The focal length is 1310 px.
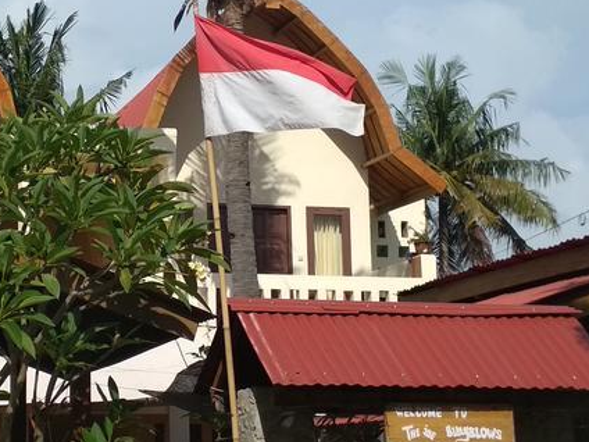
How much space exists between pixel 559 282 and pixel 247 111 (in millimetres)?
3309

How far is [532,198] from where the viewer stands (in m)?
37.5

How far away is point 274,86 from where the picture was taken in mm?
9725

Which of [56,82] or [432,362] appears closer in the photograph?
[432,362]

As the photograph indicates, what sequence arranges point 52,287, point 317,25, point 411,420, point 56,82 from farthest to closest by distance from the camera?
point 56,82 → point 317,25 → point 411,420 → point 52,287

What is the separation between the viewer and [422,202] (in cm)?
2342

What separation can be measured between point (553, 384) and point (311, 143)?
12.6 metres

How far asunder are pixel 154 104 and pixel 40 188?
1132cm

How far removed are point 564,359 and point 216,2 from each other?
36.2 feet

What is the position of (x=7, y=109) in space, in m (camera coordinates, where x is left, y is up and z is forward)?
(3.85, 1.51, 17.37)

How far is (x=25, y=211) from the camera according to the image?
7847 mm

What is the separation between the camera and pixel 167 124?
2018 cm

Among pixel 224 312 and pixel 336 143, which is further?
pixel 336 143

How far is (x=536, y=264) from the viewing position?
11952 millimetres

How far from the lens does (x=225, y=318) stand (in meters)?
8.56

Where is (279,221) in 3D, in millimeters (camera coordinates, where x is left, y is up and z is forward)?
(241, -10, 20759)

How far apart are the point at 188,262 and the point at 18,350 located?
118cm

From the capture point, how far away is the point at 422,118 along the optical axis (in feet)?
126

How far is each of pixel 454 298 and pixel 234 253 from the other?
5.39m

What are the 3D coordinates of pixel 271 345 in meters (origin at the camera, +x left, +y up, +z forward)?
(0.15, -0.78, 8.35)

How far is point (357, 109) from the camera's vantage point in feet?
33.1

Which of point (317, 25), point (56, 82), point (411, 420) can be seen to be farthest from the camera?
point (56, 82)

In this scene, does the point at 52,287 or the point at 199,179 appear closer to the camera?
the point at 52,287
